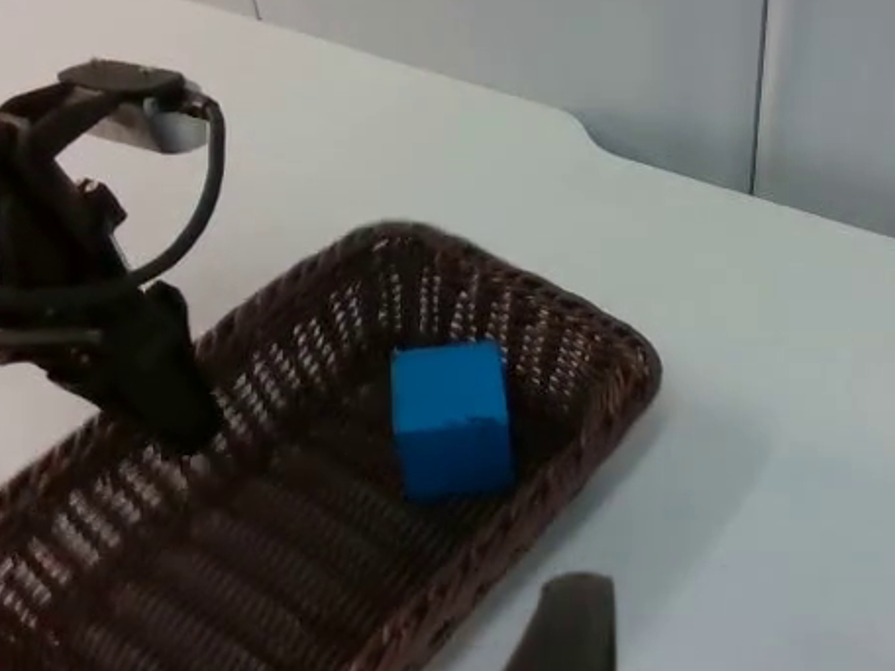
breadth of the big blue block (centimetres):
4.9
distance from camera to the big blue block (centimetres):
51.9
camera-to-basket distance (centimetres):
51.7
